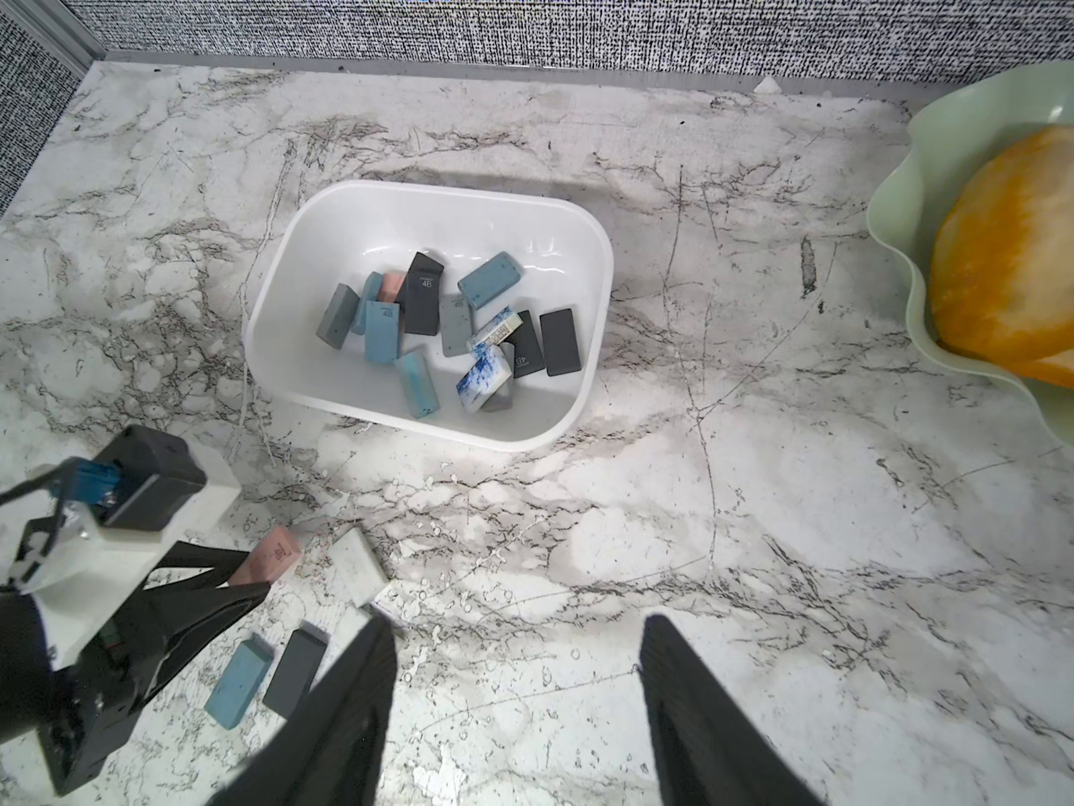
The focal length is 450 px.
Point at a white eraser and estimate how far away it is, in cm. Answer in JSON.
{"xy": [364, 577], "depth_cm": 31.5}
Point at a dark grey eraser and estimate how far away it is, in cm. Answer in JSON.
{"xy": [333, 328], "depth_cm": 36.4}
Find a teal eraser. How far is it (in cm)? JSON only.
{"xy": [248, 667], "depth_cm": 31.3}
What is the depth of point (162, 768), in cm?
30.9
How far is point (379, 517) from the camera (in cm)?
33.7
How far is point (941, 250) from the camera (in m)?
0.276
